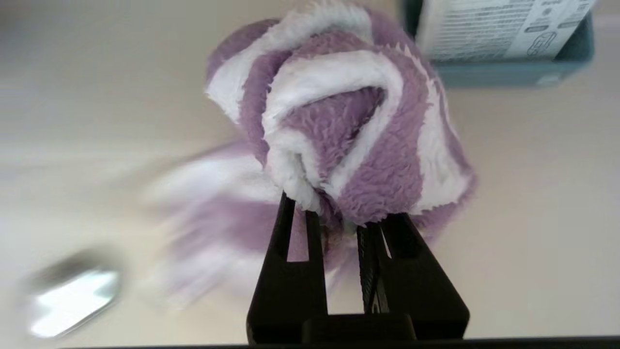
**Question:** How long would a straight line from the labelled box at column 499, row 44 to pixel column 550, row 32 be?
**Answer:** roughly 2.9 cm

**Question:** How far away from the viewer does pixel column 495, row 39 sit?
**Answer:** Looks like 19.7 cm.

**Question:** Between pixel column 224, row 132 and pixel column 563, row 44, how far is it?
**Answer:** Approximately 22.5 cm.

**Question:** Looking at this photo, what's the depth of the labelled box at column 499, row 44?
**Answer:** Depth: 20.0 cm.

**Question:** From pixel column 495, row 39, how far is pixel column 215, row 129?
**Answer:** Close to 18.6 cm.

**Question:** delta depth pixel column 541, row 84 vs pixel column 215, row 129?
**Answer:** Around 3.2 cm deeper.

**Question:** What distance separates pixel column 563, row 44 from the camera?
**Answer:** About 19.9 cm from the camera.

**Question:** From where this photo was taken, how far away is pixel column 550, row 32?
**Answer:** 19.1 cm from the camera.

